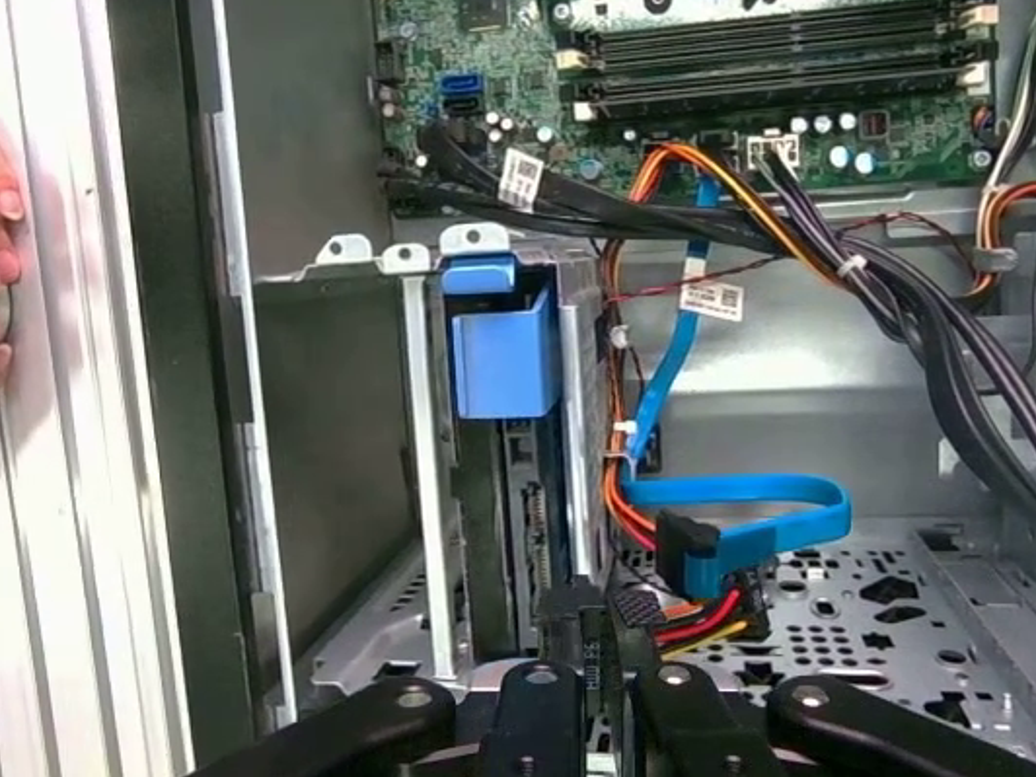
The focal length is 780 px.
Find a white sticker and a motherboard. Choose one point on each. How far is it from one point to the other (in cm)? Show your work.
White sticker: at (520, 170), depth ~ 25.2 cm
Motherboard: at (591, 6), depth ~ 31.4 cm
Offset across the image ~ 8.4 cm
Depth offset = 31.4 - 25.2 = 6.2 cm
Total distance = sqrt(offset across the image**2 + depth offset**2) = sqrt(8.4**2 + 6.2**2) = 10.4 cm
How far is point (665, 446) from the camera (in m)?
0.346
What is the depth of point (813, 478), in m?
0.212
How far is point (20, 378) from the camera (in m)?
0.408
